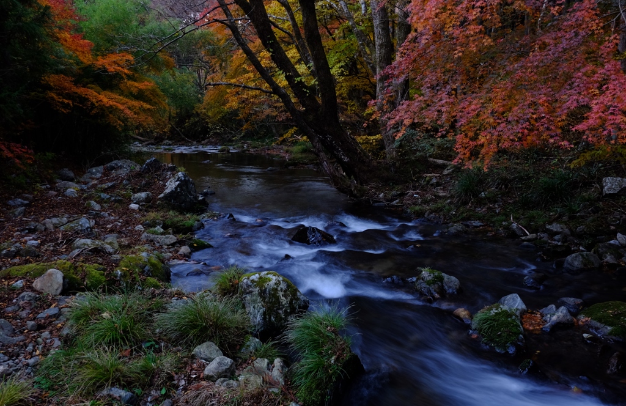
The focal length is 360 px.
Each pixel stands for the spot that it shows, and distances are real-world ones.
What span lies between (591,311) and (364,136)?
34.7ft

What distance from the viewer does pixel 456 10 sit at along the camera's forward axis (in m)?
6.96

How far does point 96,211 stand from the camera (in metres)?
8.41

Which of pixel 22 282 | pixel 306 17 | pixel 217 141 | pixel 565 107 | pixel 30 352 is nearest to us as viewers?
pixel 30 352

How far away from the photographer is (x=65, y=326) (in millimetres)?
3824

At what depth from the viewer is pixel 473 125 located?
24.2ft

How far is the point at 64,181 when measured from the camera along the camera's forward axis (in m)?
10.6

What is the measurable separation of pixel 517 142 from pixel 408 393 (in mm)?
4796

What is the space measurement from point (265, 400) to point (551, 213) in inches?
306

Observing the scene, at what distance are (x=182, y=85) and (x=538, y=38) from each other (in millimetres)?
31898

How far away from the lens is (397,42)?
471 inches

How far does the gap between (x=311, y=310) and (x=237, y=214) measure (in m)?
6.34

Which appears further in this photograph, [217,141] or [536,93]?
[217,141]

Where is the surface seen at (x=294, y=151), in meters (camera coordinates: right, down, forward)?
(-1.13, -3.23, 22.34)

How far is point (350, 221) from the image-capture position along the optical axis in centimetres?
1030

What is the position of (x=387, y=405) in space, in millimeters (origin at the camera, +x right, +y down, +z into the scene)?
(785, 2125, 3744)

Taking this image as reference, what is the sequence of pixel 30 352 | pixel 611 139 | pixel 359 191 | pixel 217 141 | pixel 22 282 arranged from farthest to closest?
pixel 217 141, pixel 359 191, pixel 611 139, pixel 22 282, pixel 30 352

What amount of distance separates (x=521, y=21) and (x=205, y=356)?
1669 cm

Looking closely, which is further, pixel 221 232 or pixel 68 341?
pixel 221 232

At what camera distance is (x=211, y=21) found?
27.6 ft

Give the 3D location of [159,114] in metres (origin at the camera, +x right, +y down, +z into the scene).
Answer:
(-7.91, -4.55, 18.38)

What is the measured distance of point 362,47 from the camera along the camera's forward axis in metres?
12.3

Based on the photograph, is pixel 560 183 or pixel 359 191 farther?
pixel 359 191
